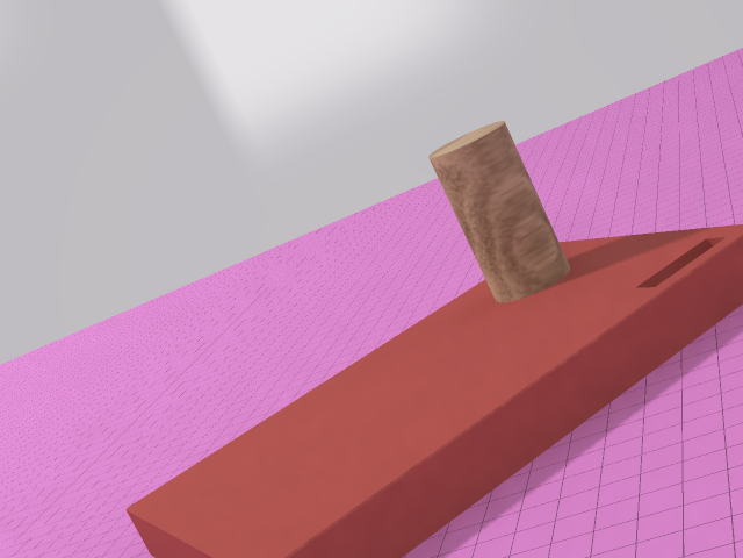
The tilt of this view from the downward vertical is 79 deg.
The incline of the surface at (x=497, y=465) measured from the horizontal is 90 deg.
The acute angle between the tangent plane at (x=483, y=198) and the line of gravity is 0 deg.
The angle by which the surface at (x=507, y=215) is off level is 90 deg.
